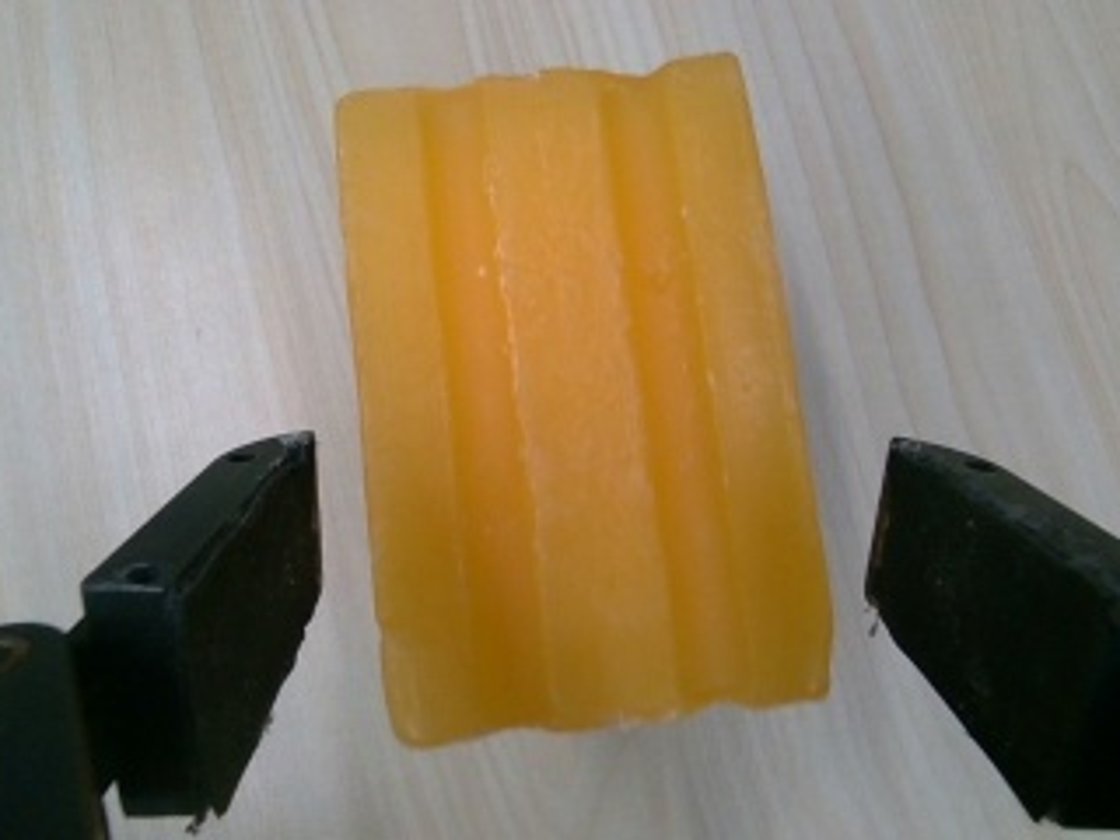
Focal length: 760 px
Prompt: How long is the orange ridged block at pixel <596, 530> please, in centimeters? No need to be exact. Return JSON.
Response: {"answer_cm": 11}

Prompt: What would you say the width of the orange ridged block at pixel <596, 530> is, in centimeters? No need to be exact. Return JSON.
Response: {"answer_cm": 7}

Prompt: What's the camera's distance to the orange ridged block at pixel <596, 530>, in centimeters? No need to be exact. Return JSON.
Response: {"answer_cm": 12}

